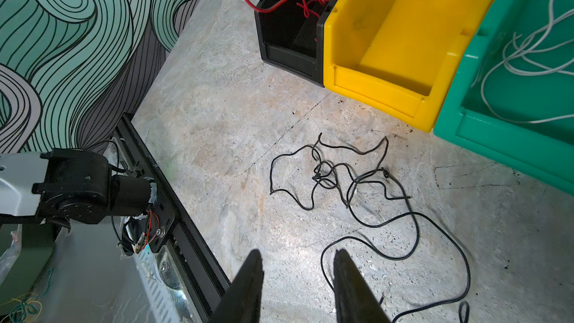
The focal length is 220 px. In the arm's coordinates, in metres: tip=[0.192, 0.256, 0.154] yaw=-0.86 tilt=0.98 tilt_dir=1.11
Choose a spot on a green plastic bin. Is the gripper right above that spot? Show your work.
Green plastic bin: pixel (554, 150)
Where the gripper would land: (371, 246)
Error right in the image ≈ 0.130 m
Error up in the image ≈ 0.053 m
Image right, in the arm's axes = (cos(yaw), sin(yaw)) = (cos(-0.86), sin(-0.86)) = (0.652, -0.758)
Image up, in the arm's axes = (-sin(yaw), cos(yaw)) = (0.758, 0.652)
Move = error right × image right + error up × image up = 0.130 × (0.652, -0.758) + 0.053 × (0.758, 0.652) = (0.125, -0.064) m
Target = tip + move = (0.192, 0.256) + (0.125, -0.064) = (0.317, 0.192) m
Distance to move = √(0.125² + (-0.064)²) = 0.140 m
Lined up (within 0.02 m)? 0.140 ≥ 0.02, so no
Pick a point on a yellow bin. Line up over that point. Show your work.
Yellow bin: pixel (407, 16)
Where the gripper would land: (371, 246)
Error right in the image ≈ 0.074 m
Error up in the image ≈ 0.229 m
Image right, in the arm's axes = (cos(yaw), sin(yaw)) = (cos(-0.86), sin(-0.86)) = (0.652, -0.758)
Image up, in the arm's axes = (-sin(yaw), cos(yaw)) = (0.758, 0.652)
Move = error right × image right + error up × image up = 0.074 × (0.652, -0.758) + 0.229 × (0.758, 0.652) = (0.222, 0.093) m
Target = tip + move = (0.192, 0.256) + (0.222, 0.093) = (0.414, 0.349) m
Distance to move = √(0.222² + 0.093²) = 0.241 m
Lined up before moving (within 0.02 m)? 0.241 ≥ 0.02, so no
